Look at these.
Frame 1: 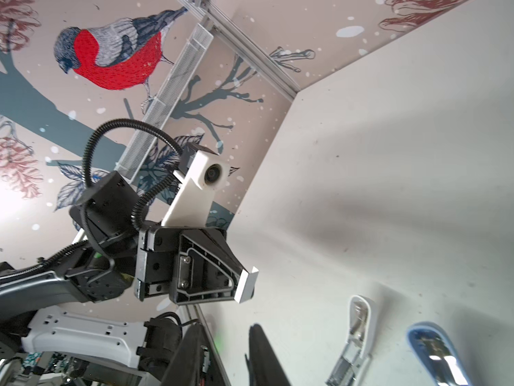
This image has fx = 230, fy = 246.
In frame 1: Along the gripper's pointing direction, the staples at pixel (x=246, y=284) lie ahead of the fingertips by 7 centimeters.
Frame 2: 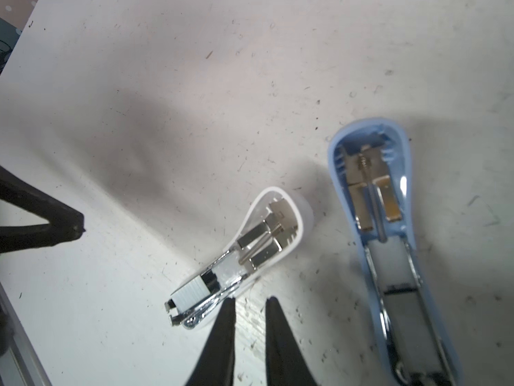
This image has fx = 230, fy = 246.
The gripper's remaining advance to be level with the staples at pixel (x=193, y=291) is 3 centimeters.
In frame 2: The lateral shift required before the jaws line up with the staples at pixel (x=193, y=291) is 3 centimeters left.
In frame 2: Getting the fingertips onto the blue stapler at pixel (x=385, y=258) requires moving 6 centimeters right, 1 centimeter up and 1 centimeter forward.
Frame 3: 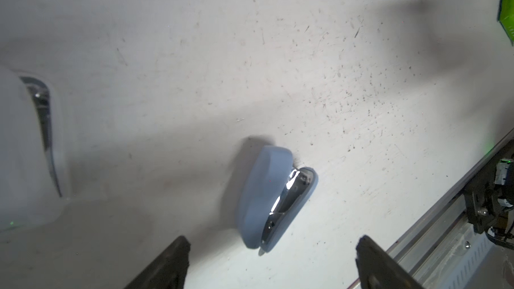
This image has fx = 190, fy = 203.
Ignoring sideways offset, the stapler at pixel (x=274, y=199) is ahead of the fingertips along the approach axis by 3 centimeters.
